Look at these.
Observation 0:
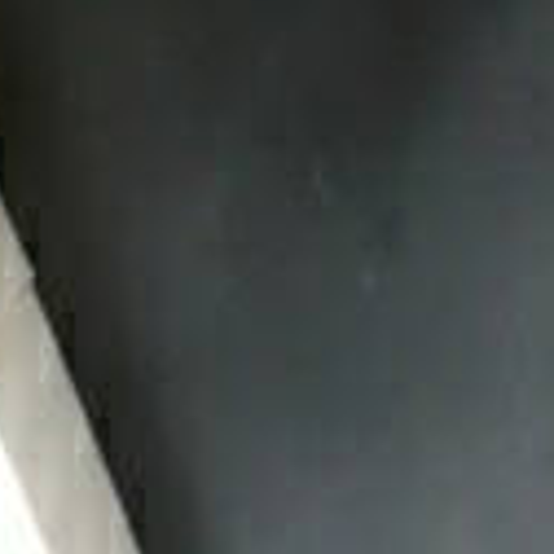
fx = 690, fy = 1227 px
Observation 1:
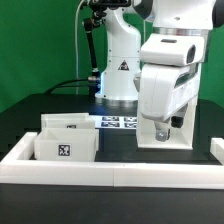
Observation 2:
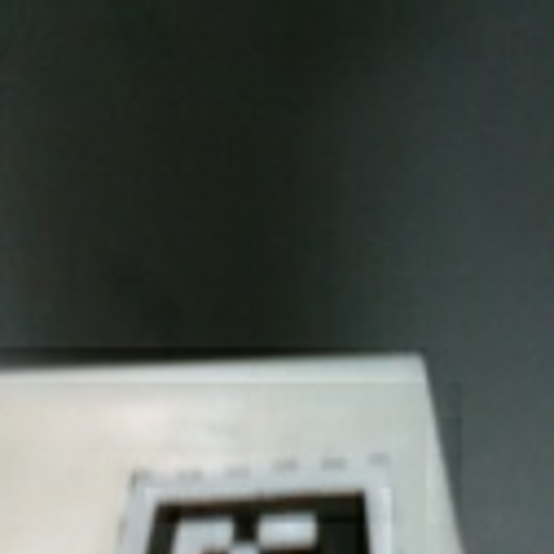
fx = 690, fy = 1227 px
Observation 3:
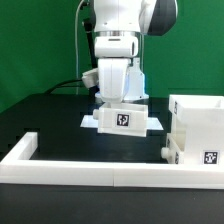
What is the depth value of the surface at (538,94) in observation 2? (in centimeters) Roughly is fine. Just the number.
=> 12
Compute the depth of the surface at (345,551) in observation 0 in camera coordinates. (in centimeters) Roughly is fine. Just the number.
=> 15
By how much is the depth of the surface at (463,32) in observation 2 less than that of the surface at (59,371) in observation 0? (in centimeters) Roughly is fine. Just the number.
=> 2
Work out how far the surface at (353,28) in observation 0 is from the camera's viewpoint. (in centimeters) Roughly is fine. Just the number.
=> 14
